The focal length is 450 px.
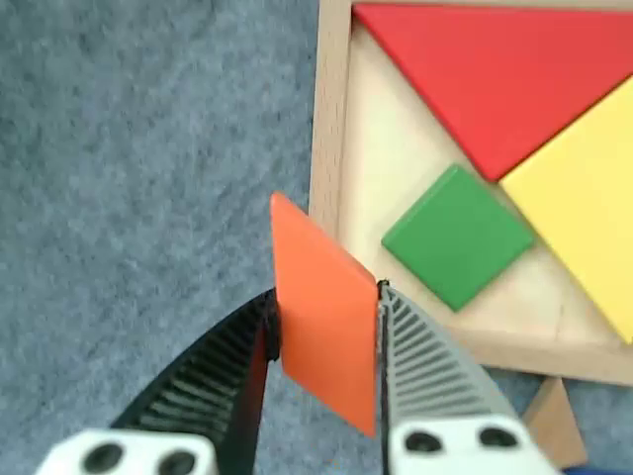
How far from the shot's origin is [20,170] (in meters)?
0.18

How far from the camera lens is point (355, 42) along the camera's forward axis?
0.14 metres

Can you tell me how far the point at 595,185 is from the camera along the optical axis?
5.34 inches

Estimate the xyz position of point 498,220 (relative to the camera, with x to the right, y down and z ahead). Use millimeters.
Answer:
(58, -5, 143)

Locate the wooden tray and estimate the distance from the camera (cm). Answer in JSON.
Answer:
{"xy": [332, 119], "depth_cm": 14.6}

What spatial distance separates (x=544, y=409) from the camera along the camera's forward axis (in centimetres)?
16.2

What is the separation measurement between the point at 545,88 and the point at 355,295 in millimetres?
83

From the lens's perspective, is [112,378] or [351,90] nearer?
[351,90]

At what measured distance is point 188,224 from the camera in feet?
0.56

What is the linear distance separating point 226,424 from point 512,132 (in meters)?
0.11

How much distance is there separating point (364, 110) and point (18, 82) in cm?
13.1

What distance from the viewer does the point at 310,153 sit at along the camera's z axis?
0.518 feet

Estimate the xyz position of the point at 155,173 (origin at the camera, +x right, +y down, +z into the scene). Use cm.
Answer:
(-6.0, -2.4, 16.8)

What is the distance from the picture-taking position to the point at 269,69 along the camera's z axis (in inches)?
6.02

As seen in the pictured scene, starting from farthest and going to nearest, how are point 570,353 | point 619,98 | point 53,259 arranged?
1. point 53,259
2. point 570,353
3. point 619,98

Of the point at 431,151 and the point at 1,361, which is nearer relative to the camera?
the point at 431,151

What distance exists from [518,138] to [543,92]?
0.047 feet

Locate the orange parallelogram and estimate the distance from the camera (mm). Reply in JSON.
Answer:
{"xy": [322, 335], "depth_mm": 124}

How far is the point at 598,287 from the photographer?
0.468 ft
